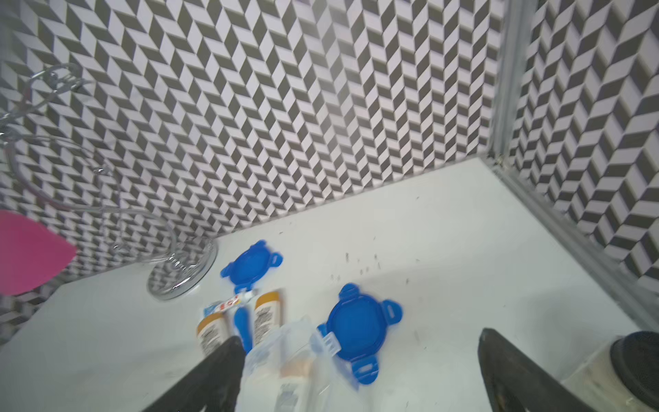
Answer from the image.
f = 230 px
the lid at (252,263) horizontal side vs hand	left
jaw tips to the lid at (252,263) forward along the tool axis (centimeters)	29.7
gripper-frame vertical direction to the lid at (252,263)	down
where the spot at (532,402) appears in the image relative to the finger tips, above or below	below
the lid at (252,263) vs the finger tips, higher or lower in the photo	higher
